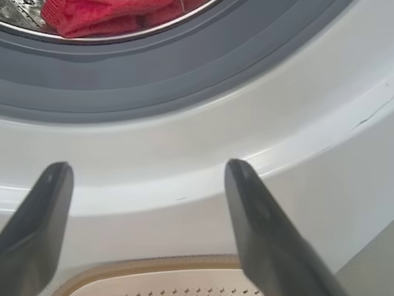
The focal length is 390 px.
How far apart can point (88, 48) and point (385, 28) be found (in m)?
0.201

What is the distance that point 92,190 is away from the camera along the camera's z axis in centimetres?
30.7

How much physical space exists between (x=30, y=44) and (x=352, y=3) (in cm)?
21.9

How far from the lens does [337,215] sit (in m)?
0.389

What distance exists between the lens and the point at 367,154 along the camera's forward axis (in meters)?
0.316

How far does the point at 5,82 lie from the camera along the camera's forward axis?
225 mm

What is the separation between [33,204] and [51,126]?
185 millimetres

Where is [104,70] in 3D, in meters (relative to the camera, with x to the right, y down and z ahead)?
(-0.063, -0.054, 0.259)

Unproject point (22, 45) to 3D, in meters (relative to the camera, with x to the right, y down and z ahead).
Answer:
(-0.127, -0.075, 0.267)

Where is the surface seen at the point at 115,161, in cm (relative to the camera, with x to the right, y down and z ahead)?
(-6.2, 1.1, 29.4)

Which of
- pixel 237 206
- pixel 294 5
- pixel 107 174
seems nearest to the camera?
pixel 237 206

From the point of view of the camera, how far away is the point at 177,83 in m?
0.249

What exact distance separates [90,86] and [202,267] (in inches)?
9.14

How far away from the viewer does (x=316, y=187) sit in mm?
340

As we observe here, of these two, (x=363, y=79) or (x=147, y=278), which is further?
(x=147, y=278)

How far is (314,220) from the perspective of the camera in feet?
1.263

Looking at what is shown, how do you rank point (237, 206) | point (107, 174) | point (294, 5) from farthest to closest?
point (107, 174) → point (294, 5) → point (237, 206)

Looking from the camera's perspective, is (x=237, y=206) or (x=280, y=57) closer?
(x=237, y=206)

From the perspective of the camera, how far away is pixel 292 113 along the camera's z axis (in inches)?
11.39

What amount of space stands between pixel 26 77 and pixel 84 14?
0.078 meters

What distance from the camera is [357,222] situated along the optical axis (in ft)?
1.343
